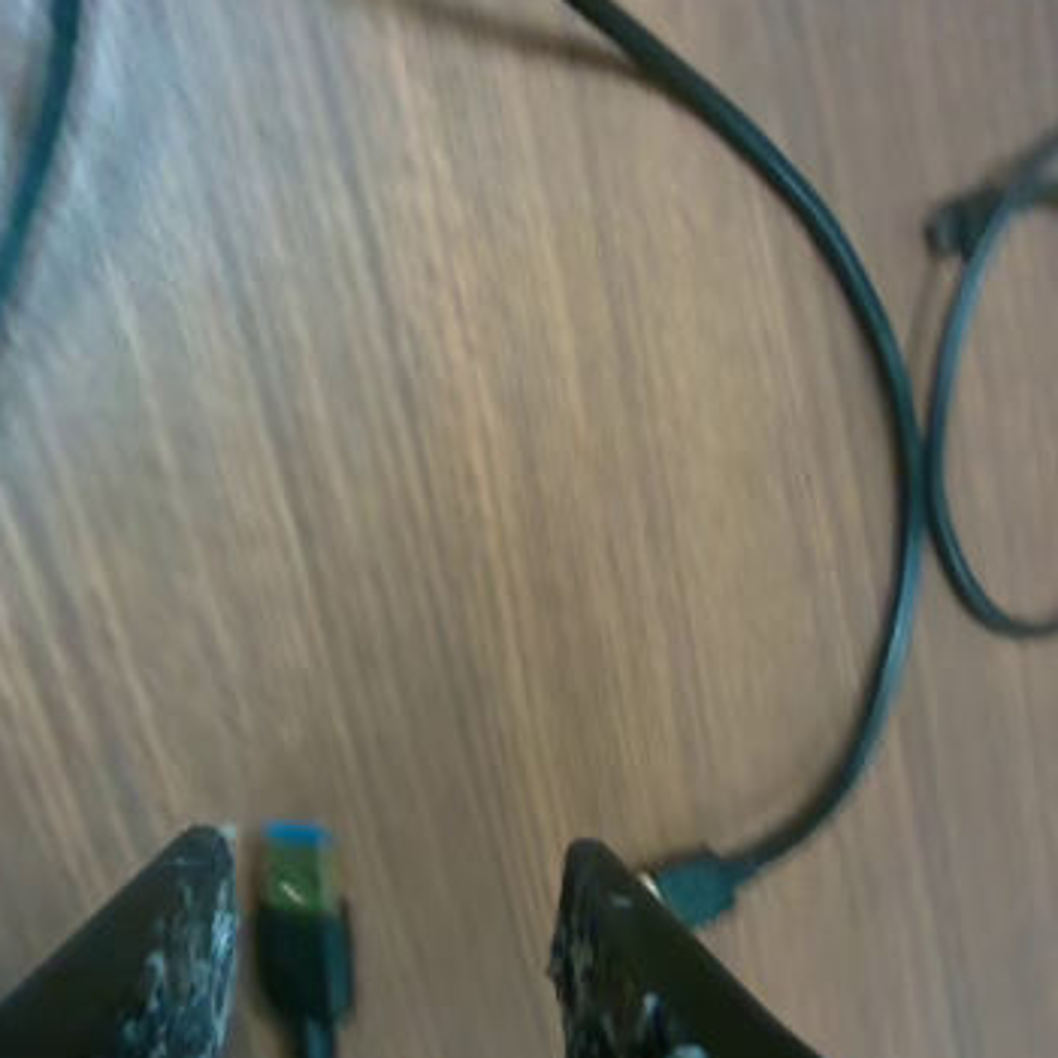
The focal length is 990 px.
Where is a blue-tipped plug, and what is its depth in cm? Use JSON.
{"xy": [300, 899], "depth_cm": 16.2}
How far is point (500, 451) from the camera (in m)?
0.19
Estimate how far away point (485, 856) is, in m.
0.19
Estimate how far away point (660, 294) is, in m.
0.21
